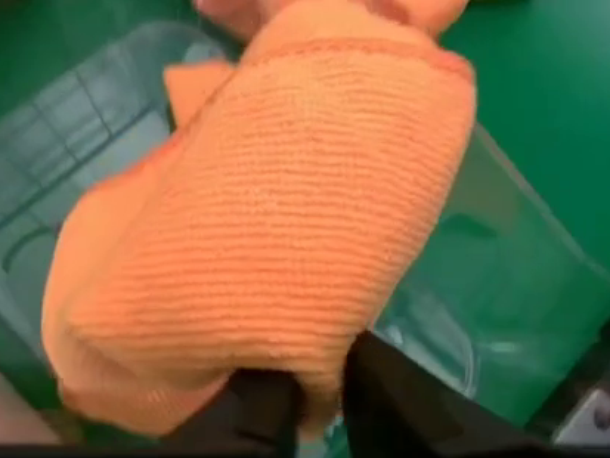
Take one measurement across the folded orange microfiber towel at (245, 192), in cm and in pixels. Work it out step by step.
True span ≈ 6.3 cm
Opposite edges: (160, 147), (403, 275)
Apparent span = √((403 - 160)² + (275 - 147)²) = 275 px
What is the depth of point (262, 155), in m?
0.093
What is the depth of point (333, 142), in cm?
9.3
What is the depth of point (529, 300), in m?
0.236
